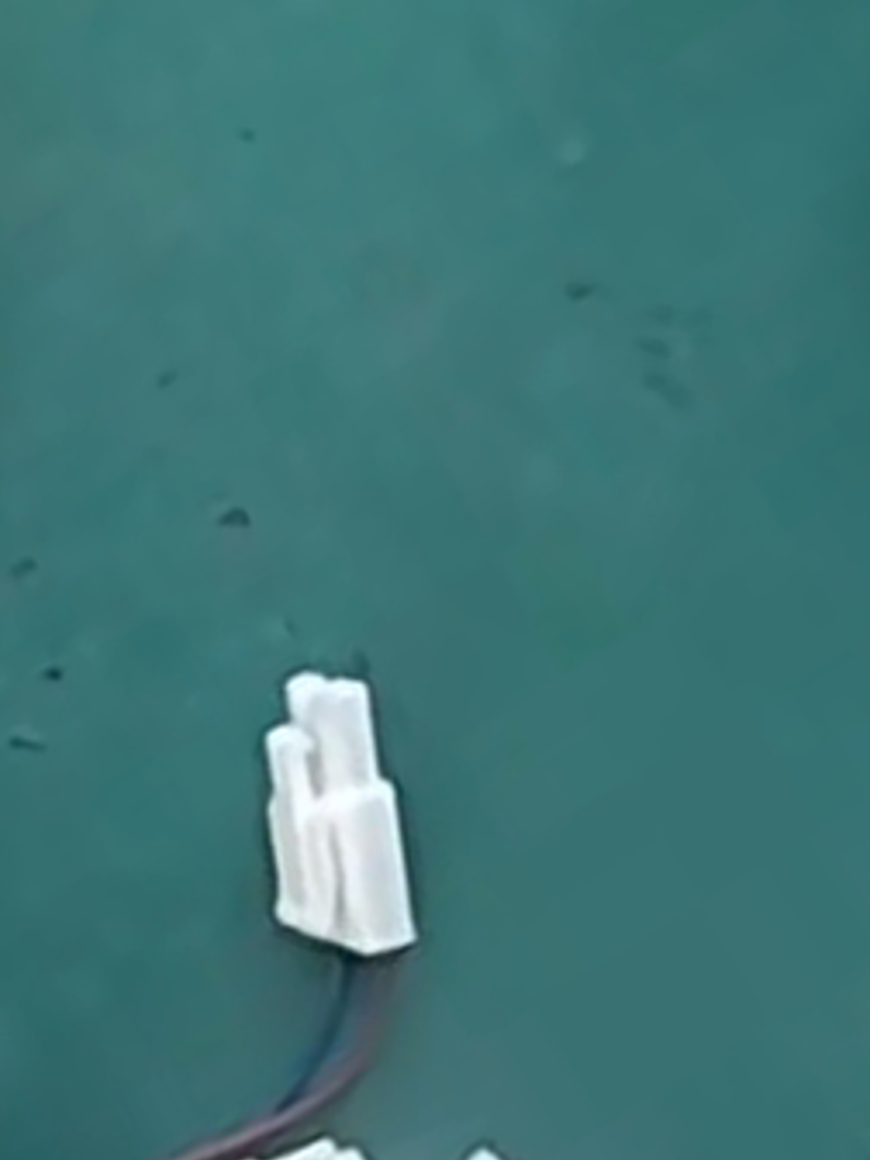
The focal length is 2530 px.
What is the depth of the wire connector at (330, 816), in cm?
23.6
